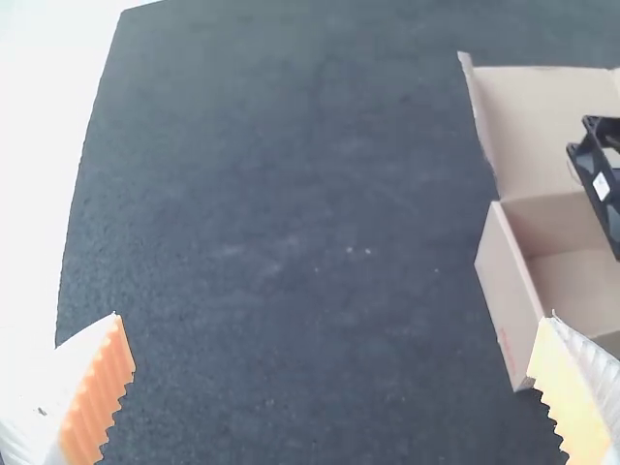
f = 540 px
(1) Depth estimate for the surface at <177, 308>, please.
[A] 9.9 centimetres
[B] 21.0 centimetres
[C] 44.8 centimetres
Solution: C
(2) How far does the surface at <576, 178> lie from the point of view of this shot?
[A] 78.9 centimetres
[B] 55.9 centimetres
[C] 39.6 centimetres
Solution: C
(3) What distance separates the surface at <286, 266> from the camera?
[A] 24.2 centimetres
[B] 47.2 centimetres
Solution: B
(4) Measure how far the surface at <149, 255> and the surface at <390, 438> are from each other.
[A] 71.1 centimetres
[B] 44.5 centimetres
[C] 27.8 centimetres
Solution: C
